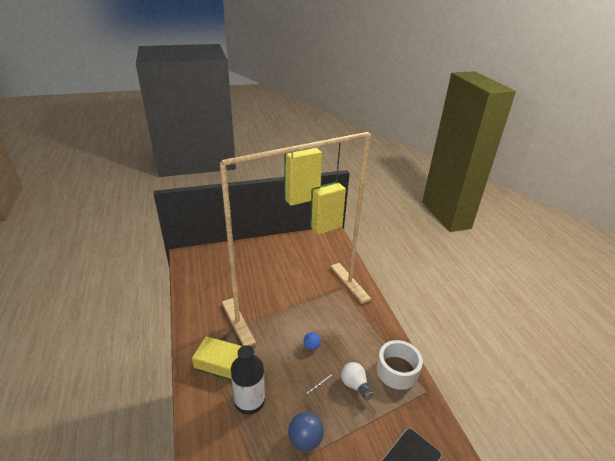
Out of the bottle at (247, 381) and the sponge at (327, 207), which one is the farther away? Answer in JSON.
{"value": "sponge"}
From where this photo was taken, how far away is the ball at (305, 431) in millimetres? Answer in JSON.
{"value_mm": 748}
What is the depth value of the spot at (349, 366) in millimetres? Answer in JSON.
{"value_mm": 878}
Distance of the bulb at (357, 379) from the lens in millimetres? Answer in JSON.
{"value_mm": 860}
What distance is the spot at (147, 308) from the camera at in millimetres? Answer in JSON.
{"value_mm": 2050}
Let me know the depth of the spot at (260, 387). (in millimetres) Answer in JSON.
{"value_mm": 808}
